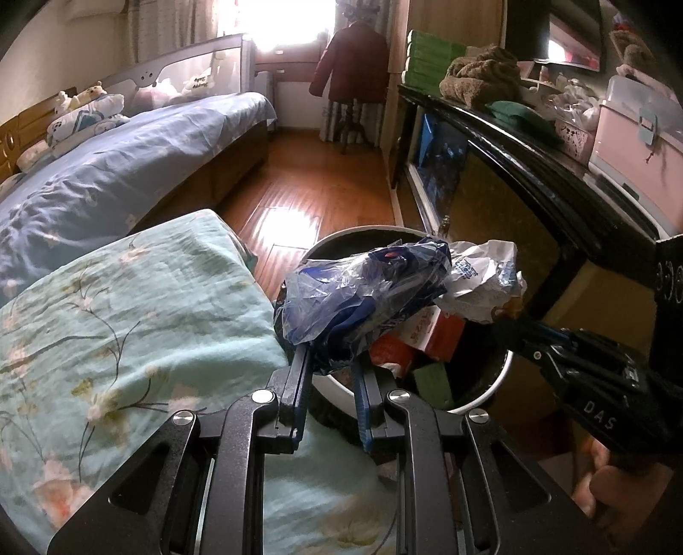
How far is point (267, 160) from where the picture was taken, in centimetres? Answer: It's 168.0 cm away.
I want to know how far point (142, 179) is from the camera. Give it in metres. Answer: Approximately 0.560 m.
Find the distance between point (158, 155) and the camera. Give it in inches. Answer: About 23.7 in from the camera.
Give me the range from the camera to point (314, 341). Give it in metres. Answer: The depth is 0.102 m.
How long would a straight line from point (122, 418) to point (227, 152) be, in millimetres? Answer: Approximately 1208 mm.
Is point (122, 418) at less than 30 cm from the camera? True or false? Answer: True
